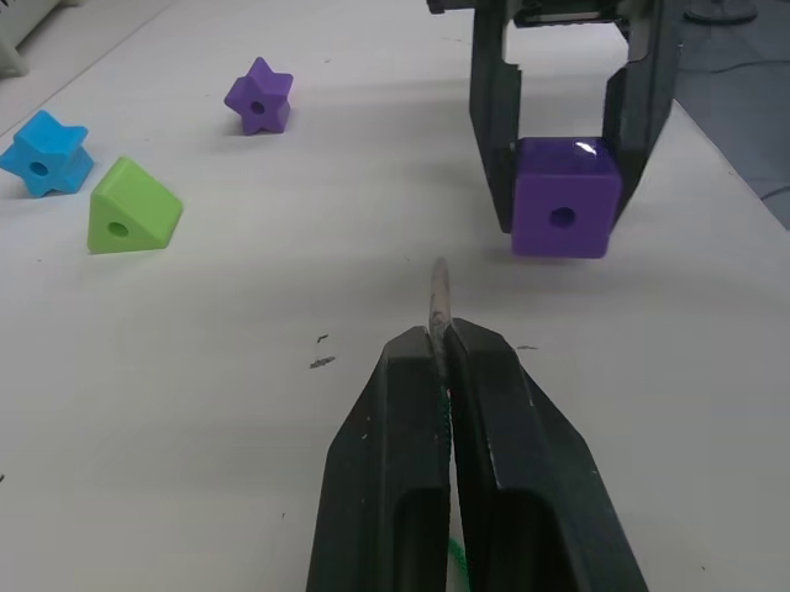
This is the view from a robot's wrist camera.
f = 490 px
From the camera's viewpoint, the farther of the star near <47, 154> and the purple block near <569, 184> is the star.
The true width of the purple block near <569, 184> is 0.03 m.
